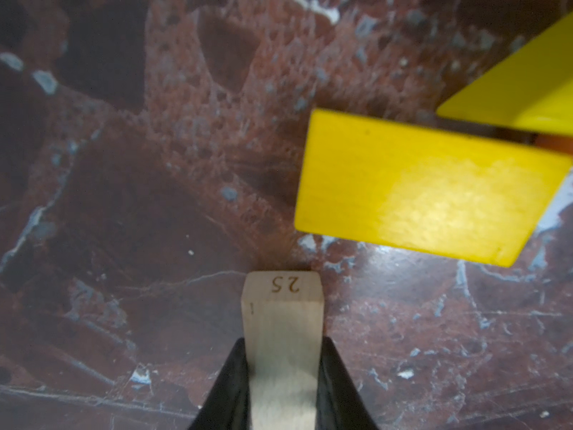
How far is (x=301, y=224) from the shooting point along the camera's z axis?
0.211 ft

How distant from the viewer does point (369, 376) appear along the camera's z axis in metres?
0.106

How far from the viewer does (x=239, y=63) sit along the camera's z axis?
0.063 metres

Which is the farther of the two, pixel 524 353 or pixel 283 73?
pixel 524 353

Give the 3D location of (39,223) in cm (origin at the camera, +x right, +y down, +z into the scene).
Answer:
(-9.0, 0.3, 8.7)

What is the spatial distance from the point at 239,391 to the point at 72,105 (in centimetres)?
9.3

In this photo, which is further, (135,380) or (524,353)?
(135,380)

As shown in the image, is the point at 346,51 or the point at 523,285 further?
the point at 523,285

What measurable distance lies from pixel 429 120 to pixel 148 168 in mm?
84

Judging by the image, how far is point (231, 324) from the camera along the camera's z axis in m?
0.100

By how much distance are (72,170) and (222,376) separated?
78mm

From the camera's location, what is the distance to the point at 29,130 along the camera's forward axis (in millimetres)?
74

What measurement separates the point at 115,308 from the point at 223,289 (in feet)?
0.163

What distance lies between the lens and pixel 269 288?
3.01 inches

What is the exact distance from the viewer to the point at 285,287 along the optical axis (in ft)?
0.252

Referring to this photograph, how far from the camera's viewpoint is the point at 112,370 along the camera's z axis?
11.8cm

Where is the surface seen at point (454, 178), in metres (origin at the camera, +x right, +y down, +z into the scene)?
(0.040, -0.008, 0.057)

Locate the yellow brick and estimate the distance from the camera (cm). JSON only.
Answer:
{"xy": [426, 190], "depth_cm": 5.9}
